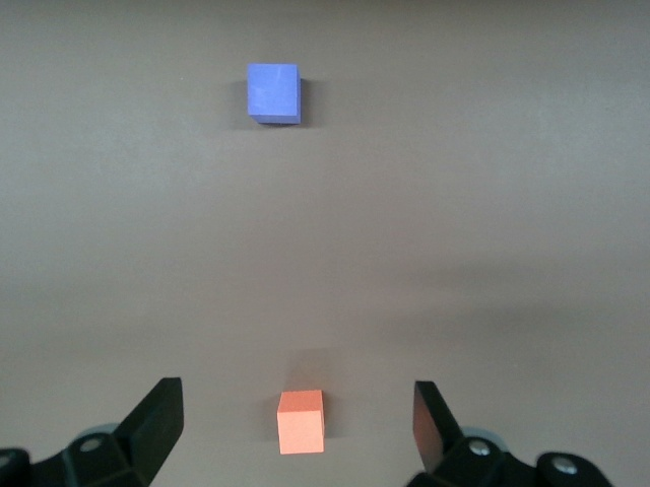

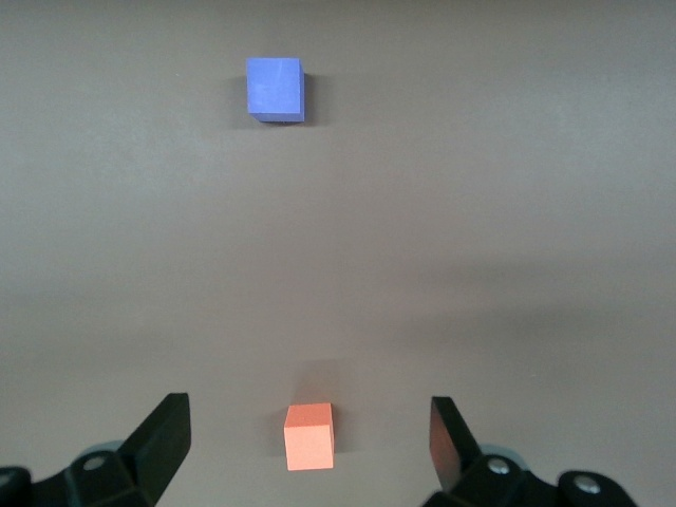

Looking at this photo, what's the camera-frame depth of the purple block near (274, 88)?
About 0.459 metres.
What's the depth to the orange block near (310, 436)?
The camera is 0.535 metres from the orange block near (310, 436).
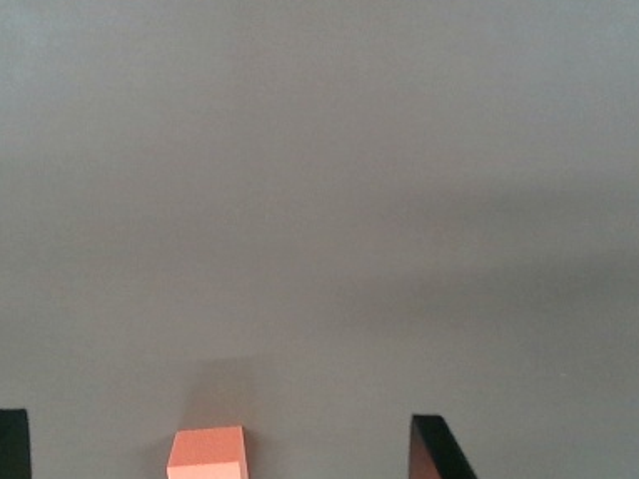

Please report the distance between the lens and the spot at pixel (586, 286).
Approximately 0.590 metres.
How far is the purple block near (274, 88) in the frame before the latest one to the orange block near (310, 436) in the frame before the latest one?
roughly 0.435 metres
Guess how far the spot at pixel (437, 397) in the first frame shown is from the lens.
Roughly 0.133 metres from the viewpoint.
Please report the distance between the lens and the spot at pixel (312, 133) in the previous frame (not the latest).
Looks like 0.523 metres.
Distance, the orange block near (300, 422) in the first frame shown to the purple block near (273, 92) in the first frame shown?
Just about 0.435 metres.
